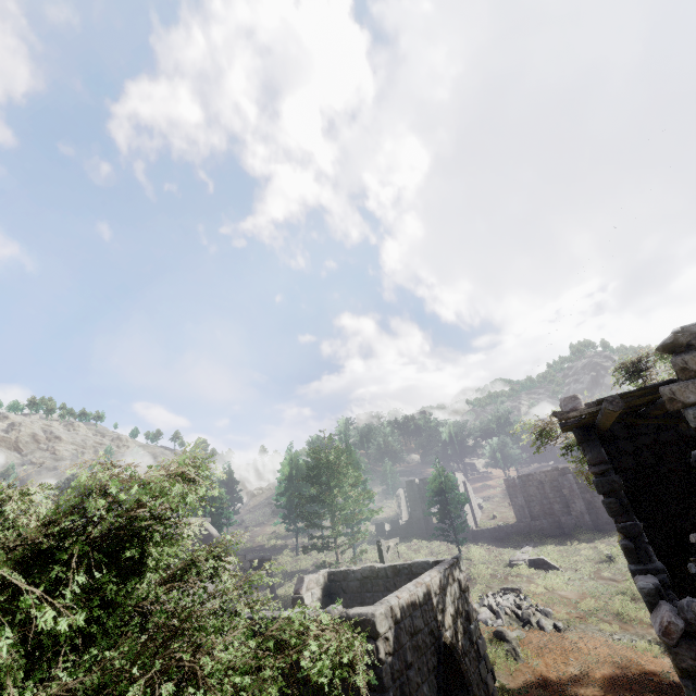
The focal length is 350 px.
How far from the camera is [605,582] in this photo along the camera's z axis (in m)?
22.5

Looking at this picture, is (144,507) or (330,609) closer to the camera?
(144,507)

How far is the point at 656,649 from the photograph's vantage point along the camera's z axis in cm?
1430

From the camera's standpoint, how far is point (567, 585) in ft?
71.3

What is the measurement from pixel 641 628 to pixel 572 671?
6185 millimetres

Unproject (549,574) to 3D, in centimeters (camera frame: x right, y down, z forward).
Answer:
(1397, 1570, 2409)

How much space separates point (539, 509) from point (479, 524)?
27.8ft

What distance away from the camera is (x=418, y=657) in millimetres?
7914

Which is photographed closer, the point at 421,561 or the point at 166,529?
the point at 166,529

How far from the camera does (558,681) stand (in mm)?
12883

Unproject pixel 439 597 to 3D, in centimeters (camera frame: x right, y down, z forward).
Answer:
(256, 695, 970)

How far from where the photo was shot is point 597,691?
12.2m

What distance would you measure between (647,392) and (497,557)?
2885 centimetres

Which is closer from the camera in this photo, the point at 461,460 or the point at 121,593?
the point at 121,593

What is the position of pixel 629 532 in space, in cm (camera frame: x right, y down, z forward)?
(603, 395, 746)

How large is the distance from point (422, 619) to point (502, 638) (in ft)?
34.5

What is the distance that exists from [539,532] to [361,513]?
20.4 m

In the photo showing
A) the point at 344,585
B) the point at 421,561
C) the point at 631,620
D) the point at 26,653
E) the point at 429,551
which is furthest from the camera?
the point at 429,551

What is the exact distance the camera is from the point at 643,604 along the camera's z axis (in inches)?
739

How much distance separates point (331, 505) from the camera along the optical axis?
24875 millimetres

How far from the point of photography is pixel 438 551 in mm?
32000

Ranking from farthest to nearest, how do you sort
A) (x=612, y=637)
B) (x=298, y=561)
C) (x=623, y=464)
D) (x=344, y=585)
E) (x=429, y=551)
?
(x=298, y=561) > (x=429, y=551) > (x=612, y=637) > (x=344, y=585) > (x=623, y=464)

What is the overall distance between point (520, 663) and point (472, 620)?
6.39 meters
